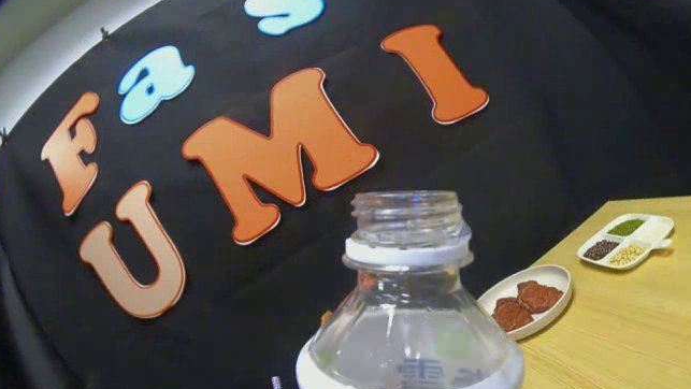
Operator: How far is pixel [647, 376] to pixel [261, 156]?
(A) 29 inches (B) 60 inches (C) 121 inches (D) 247 inches
Robot: A
Operator: is pixel [550, 278] behind pixel [558, 102] depth-wise
(A) Yes (B) No
Robot: B
Operator: Looking at this photo, what's the depth of pixel [633, 284]?
(A) 24 inches (B) 14 inches
Robot: B
